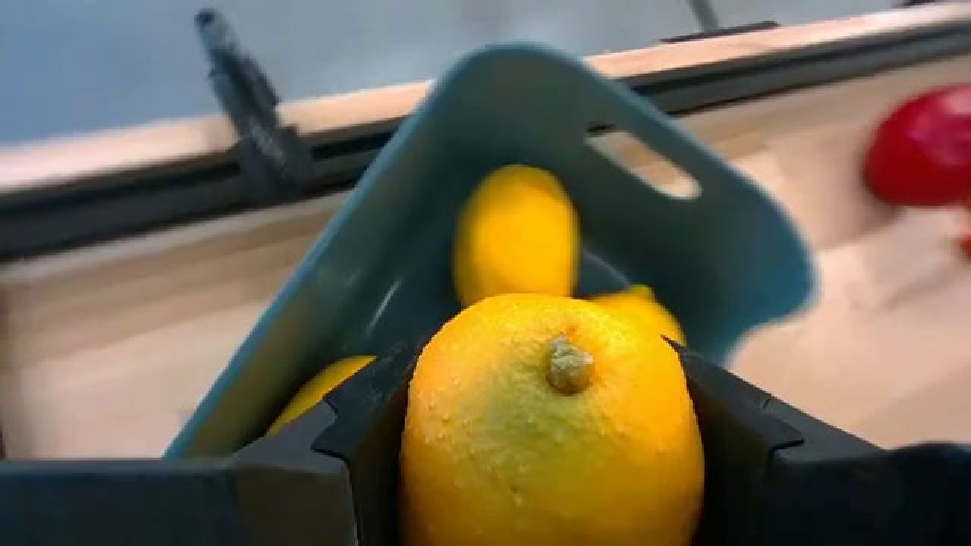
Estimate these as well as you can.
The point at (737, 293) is 2.1 inches above the tabletop.
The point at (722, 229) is 2.4 inches above the tabletop.
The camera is 8.3 inches above the tabletop.
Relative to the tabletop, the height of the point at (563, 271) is 1.7 inches.
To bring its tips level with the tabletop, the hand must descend 4.1 inches.
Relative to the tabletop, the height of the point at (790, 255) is 3.0 inches.
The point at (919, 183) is 1.1 inches above the tabletop.
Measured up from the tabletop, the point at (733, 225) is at 2.6 inches.
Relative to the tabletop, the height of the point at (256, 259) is 0.0 inches.
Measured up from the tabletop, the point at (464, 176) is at 1.1 inches.
